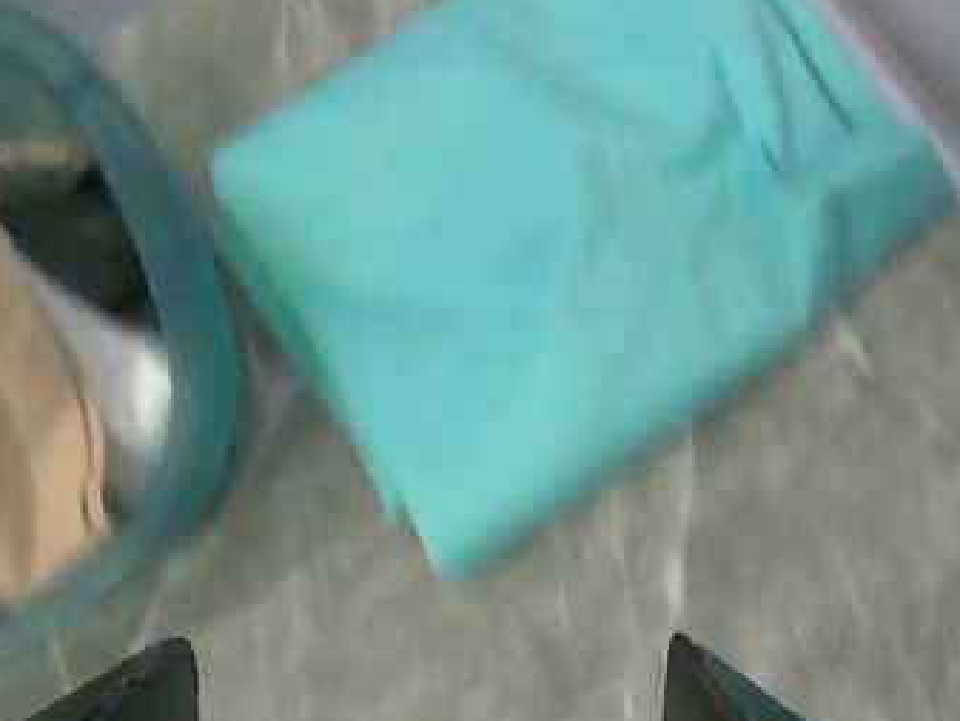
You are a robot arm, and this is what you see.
Operator: need width of the teal cloth
Robot: around 22.8 cm
